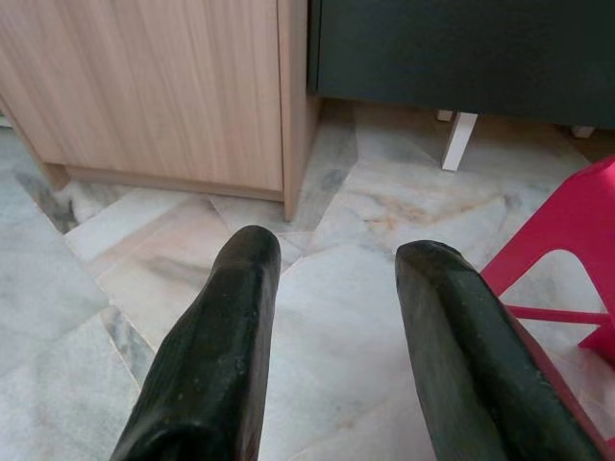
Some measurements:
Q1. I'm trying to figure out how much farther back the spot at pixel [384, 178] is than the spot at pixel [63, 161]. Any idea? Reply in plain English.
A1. Approximately 14.7 centimeters.

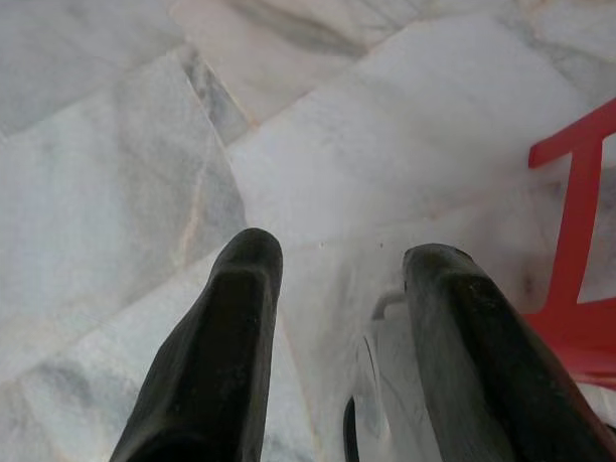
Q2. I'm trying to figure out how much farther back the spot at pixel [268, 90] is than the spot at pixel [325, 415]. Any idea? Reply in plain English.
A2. Approximately 12.5 centimeters.

